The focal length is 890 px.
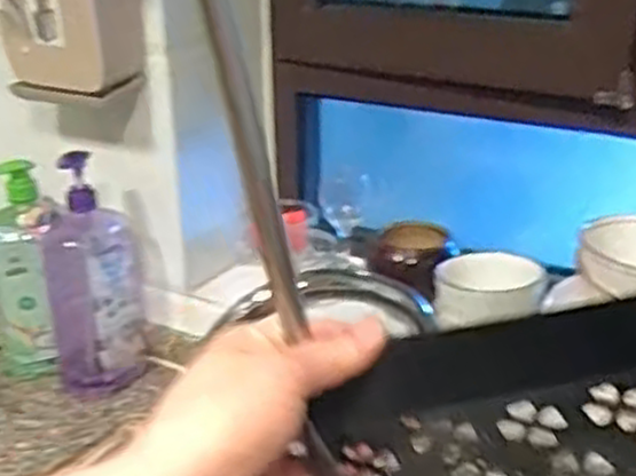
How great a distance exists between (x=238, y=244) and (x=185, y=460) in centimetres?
82.4

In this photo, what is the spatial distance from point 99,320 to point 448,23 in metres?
0.58

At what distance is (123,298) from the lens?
107.0 centimetres

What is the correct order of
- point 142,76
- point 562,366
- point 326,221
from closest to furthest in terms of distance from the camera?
point 562,366 → point 142,76 → point 326,221

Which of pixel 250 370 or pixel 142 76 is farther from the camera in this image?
pixel 142 76

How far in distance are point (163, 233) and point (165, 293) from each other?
77 mm

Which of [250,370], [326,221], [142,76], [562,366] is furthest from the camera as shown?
[326,221]

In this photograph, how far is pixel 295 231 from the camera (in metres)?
1.14

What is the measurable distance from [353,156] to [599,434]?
0.85 metres

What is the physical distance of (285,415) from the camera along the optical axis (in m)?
0.34

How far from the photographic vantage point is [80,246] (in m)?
1.03

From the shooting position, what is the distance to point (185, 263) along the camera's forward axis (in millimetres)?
1144

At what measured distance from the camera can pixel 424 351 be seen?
40.3 centimetres

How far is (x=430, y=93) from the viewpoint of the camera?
1090 mm

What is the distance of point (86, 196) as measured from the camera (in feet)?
3.46

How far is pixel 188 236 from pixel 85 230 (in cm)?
15.5

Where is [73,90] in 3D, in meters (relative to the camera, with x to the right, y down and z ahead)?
(-0.281, -0.170, 1.023)

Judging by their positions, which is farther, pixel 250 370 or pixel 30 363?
pixel 30 363

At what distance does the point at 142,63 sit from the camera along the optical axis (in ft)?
3.35

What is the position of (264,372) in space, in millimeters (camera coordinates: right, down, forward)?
(-22, 54, 358)

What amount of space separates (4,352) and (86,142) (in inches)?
11.83

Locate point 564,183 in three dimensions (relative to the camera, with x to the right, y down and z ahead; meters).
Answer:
(0.300, -0.066, 1.081)

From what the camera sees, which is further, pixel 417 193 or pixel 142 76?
pixel 417 193
